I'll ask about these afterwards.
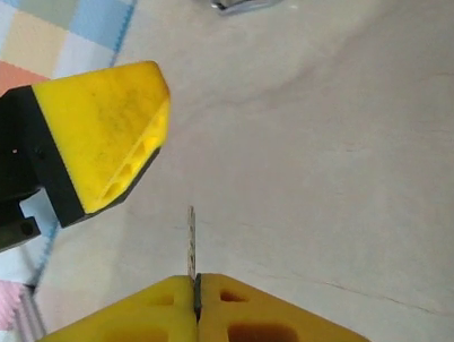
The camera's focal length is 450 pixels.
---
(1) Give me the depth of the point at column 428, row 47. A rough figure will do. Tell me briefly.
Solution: Looks like 10 inches.
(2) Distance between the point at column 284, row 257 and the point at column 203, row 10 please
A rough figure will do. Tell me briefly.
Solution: Just about 12 inches.
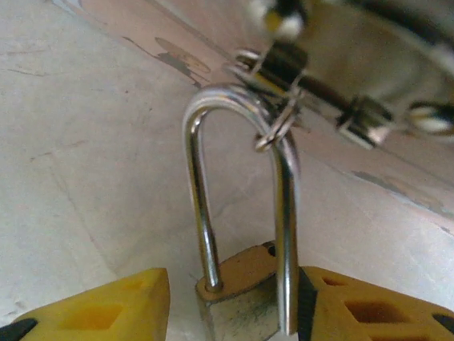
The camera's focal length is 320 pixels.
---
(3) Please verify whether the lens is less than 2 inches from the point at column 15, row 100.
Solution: nope
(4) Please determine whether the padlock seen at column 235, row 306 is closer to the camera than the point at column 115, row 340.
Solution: nope
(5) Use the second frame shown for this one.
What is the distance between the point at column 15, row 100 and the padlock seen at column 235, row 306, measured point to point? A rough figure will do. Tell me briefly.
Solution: Around 3 inches, point to point.
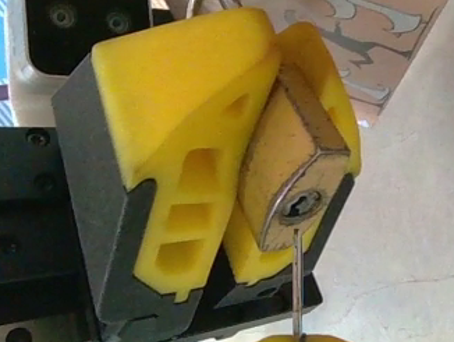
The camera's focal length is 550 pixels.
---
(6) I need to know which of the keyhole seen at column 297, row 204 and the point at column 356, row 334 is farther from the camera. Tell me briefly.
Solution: Looks like the point at column 356, row 334.
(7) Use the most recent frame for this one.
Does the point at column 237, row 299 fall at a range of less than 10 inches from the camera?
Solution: yep
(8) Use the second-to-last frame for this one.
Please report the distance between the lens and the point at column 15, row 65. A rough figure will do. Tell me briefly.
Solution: Roughly 4 inches from the viewpoint.
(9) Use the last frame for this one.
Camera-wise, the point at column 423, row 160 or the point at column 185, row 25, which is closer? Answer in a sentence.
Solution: Pretty sure it's the point at column 185, row 25.
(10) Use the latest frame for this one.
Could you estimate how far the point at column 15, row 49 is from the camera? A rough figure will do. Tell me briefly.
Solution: 7 inches.
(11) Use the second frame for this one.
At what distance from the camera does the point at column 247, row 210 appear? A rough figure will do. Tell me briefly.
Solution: 4 inches.
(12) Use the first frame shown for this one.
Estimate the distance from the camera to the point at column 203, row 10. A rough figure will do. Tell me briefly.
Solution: Looks like 19 inches.
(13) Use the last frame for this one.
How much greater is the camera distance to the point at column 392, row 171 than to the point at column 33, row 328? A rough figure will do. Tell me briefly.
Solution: Approximately 7 inches.
